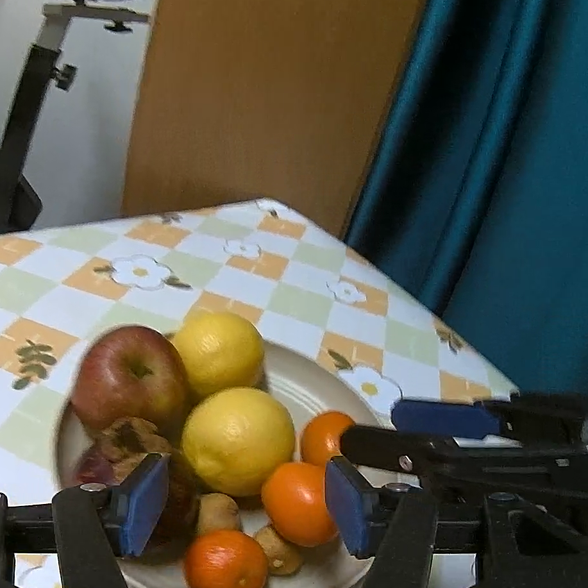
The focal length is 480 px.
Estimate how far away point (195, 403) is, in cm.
28.2
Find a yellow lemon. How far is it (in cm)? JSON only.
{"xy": [237, 435], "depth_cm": 22.7}
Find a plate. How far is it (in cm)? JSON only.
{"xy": [308, 392], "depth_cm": 32.9}
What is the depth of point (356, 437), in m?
0.212
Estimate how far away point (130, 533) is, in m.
0.099
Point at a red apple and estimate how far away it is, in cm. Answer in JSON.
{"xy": [133, 371], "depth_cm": 24.3}
